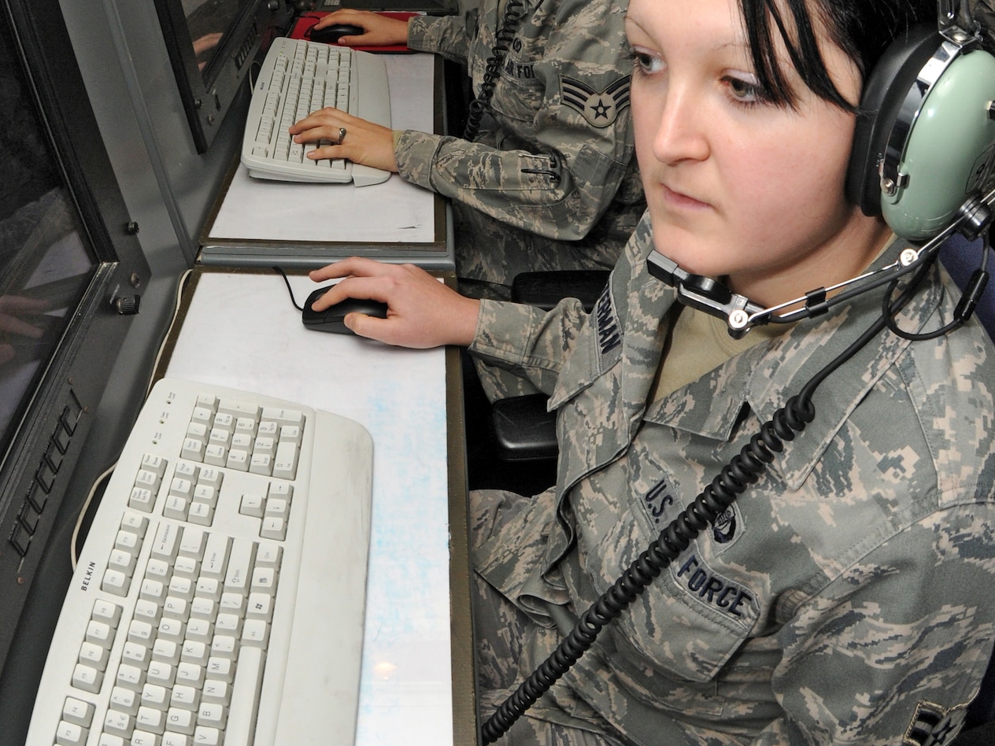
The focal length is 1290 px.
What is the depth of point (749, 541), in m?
0.88
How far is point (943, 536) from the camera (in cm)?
78.0
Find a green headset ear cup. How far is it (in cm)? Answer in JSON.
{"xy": [885, 110], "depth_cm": 74.6}
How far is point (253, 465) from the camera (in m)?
1.01
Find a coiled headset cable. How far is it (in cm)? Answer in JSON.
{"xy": [713, 505], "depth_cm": 89.4}
